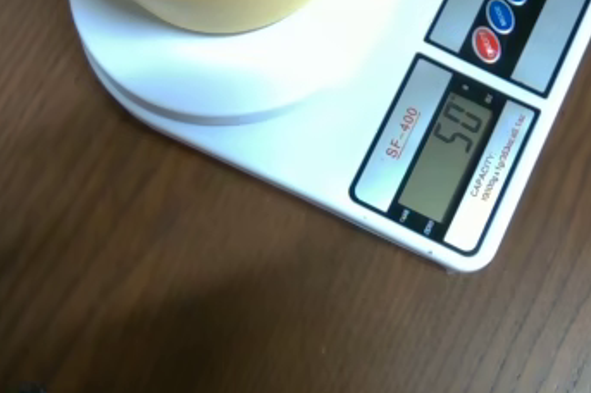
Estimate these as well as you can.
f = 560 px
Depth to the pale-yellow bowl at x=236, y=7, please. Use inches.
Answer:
About 7.6 inches.
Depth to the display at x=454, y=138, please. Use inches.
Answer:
About 8.8 inches.
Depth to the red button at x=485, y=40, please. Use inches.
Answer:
About 9.1 inches.
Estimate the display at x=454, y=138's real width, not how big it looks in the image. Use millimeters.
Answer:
About 19 millimeters.
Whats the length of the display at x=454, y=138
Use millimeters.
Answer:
About 51 millimeters.
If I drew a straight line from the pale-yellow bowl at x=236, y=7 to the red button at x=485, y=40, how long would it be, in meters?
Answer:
About 0.104 meters.
